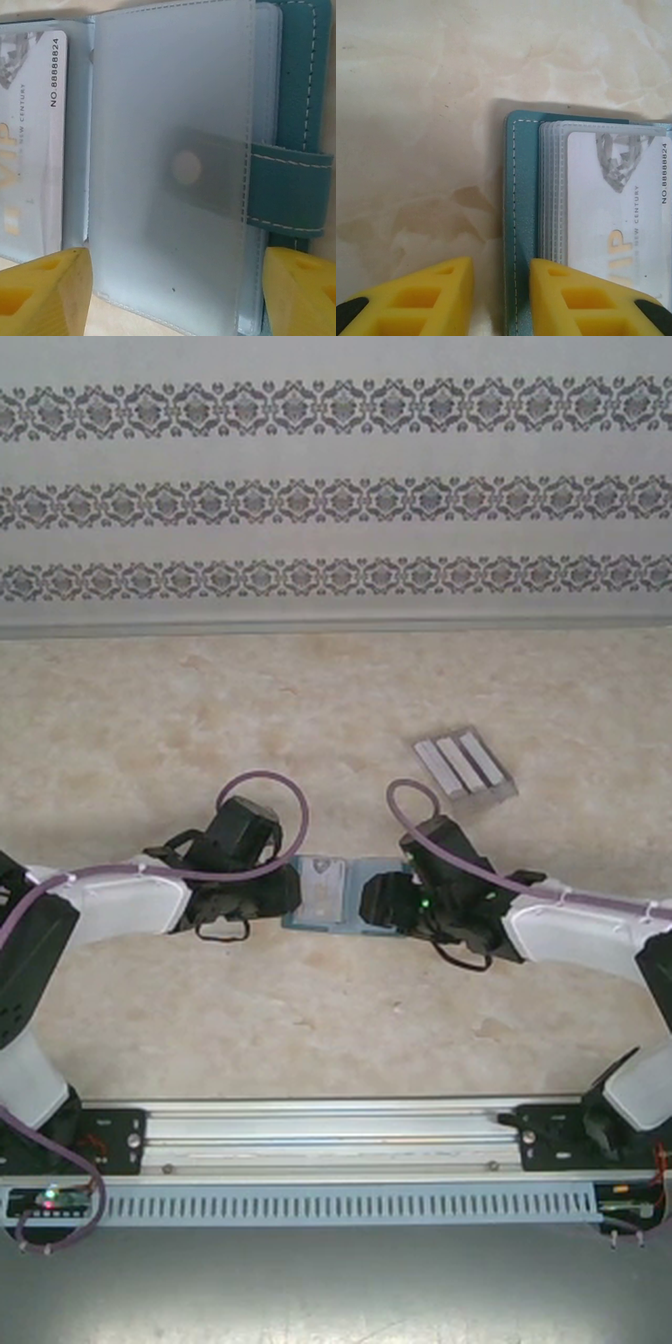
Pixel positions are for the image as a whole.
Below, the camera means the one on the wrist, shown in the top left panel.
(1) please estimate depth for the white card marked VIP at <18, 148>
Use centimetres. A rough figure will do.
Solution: 13 centimetres
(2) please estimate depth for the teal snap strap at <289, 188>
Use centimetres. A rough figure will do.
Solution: 9 centimetres
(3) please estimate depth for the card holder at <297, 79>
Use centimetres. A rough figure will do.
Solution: 9 centimetres
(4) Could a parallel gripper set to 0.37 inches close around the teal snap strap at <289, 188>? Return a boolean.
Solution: False
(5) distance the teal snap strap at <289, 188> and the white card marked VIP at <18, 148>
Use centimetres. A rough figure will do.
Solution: 10 centimetres
